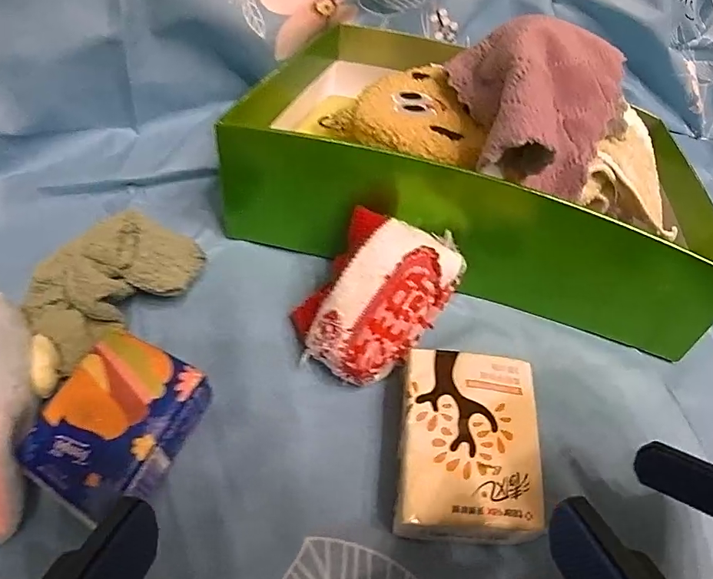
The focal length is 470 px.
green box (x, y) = (x=519, y=249)
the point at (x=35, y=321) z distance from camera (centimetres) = 18.1
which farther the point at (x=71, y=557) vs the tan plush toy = tan plush toy
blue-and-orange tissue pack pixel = (x=120, y=418)
